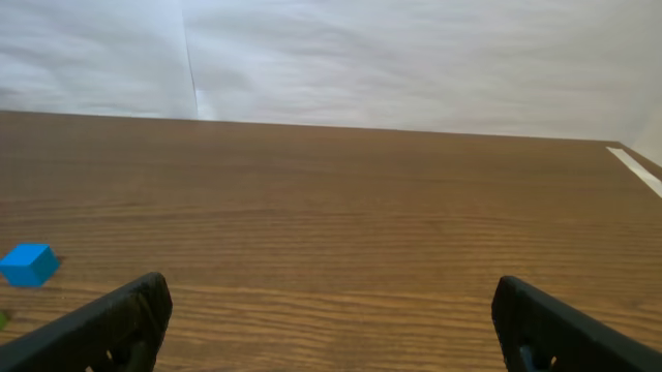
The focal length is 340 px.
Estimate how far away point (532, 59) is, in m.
0.574
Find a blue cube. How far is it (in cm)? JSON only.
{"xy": [29, 262], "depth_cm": 28.9}
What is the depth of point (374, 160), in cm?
54.2
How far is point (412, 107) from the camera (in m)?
0.625
